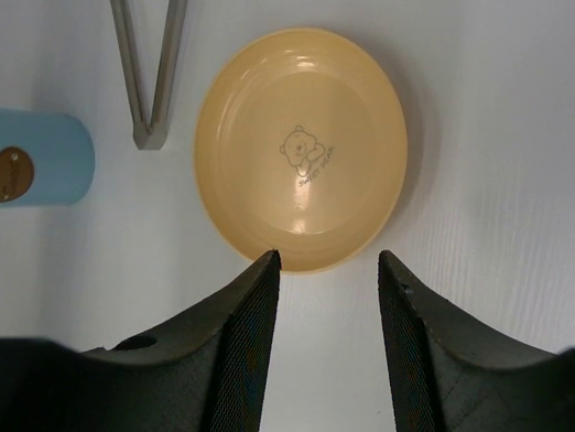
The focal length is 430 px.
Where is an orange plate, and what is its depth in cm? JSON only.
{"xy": [301, 144], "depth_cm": 36.9}
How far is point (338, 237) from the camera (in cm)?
35.3
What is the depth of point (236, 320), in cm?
8.9
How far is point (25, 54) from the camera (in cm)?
52.8
